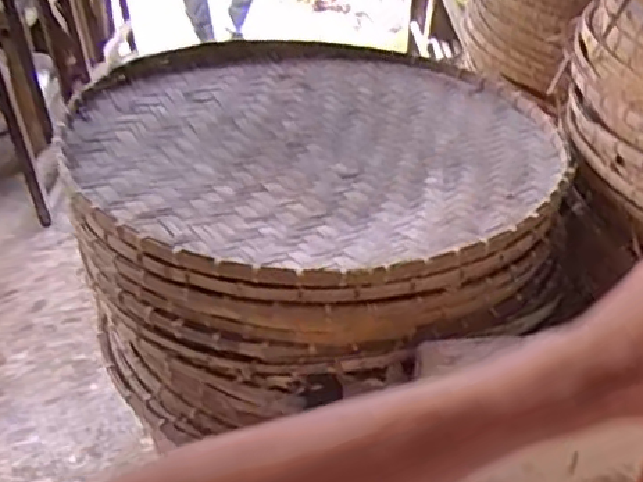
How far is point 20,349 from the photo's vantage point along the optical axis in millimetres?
1924

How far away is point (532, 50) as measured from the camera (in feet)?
5.370

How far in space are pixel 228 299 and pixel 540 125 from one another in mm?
591

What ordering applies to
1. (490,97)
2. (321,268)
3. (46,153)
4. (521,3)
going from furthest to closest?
(46,153) > (521,3) > (490,97) > (321,268)

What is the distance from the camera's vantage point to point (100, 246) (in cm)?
98.2

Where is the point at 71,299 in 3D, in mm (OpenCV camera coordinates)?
(-626, 146, 2026)

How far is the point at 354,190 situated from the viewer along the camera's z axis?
3.646ft

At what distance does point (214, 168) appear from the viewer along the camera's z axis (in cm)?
111.6

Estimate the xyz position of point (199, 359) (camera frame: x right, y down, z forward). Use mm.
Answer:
(-152, 147, 996)

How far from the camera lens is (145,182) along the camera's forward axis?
1.052 m

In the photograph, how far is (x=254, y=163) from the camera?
1.133 meters

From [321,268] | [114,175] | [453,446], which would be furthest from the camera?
[114,175]

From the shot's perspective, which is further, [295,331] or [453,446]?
[295,331]

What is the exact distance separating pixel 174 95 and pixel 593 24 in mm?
654

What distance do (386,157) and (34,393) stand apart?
1.103 m

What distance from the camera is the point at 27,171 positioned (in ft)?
7.462

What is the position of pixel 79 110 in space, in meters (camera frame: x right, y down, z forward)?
(-0.345, -0.187, 1.151)

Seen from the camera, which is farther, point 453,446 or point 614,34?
point 614,34

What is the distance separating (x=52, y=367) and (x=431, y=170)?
114.5cm

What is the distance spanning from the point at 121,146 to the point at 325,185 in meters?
0.286

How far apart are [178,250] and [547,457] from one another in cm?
47.1

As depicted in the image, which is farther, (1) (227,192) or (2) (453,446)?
(1) (227,192)

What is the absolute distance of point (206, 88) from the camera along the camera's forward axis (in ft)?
4.200
